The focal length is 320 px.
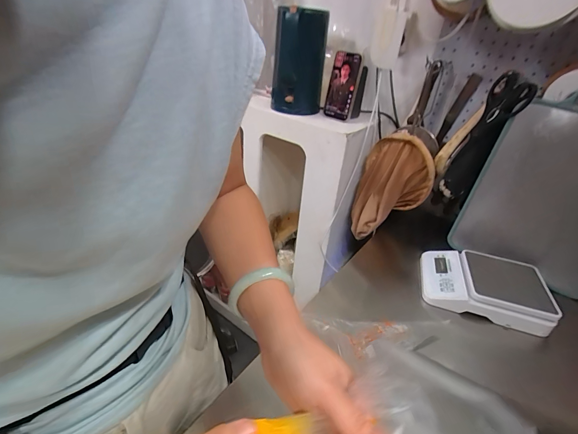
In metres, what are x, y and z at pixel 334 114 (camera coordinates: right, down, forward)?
(0.125, -0.282, 0.870)

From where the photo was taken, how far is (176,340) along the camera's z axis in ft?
1.172

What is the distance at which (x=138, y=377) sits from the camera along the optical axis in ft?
1.031

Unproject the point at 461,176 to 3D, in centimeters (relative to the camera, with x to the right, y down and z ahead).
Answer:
(38.4, -8.9, 70.6)

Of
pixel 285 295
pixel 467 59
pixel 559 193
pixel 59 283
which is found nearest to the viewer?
pixel 59 283

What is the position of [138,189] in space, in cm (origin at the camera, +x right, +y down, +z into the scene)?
(-10.0, -1.8, 21.1)

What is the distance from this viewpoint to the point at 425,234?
1.014 m

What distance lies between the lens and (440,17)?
0.786m

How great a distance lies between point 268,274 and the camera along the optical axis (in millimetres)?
318

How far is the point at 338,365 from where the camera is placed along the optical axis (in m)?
0.241

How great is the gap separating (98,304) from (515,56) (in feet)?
3.116

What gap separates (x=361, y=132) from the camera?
32.51 inches

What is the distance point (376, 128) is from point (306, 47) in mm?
282

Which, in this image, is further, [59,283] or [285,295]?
[285,295]

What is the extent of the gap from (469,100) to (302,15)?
466 millimetres

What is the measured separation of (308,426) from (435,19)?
928 millimetres

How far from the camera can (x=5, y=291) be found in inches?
6.82

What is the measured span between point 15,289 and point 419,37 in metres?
0.976

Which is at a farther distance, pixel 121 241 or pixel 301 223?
pixel 301 223

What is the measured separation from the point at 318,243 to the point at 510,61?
64.4 centimetres

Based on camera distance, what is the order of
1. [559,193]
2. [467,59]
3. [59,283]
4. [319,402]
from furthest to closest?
[467,59] → [559,193] → [319,402] → [59,283]

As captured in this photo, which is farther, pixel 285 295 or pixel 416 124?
pixel 416 124

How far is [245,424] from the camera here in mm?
224
